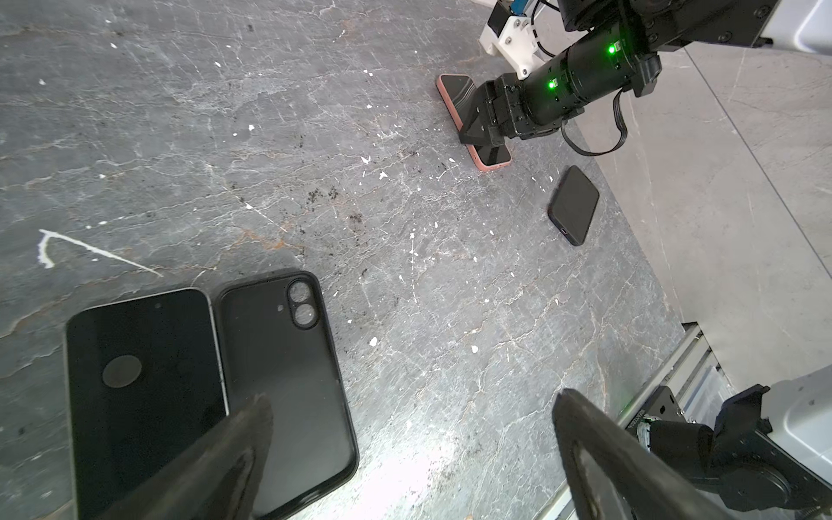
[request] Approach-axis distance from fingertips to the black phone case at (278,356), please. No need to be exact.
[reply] 10 cm
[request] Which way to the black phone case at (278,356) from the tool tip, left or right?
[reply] left
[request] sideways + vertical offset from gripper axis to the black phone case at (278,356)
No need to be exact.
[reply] left 10 cm and down 8 cm
